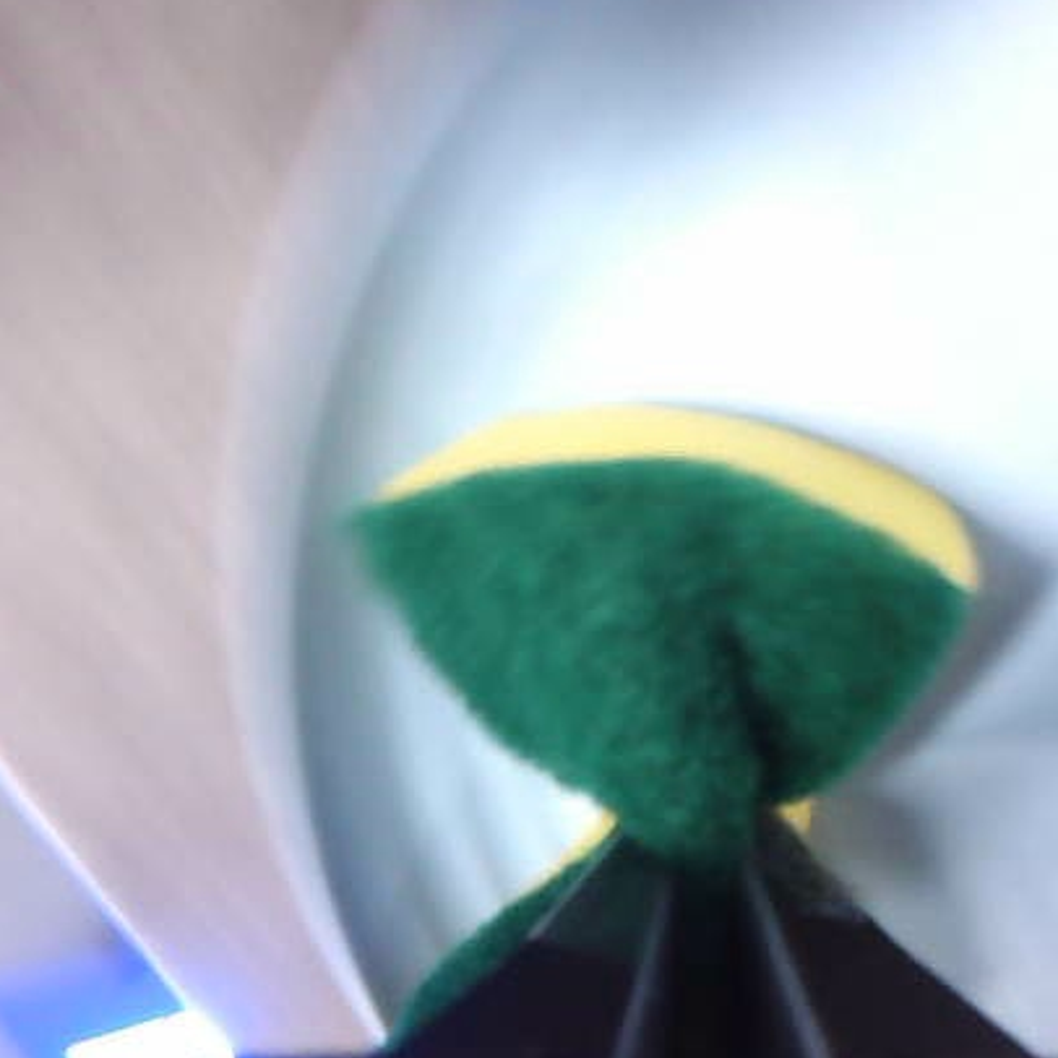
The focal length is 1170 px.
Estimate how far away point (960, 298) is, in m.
0.16
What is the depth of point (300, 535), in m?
0.19
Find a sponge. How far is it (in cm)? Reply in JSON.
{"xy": [689, 608], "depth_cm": 15.4}
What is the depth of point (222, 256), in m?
0.18
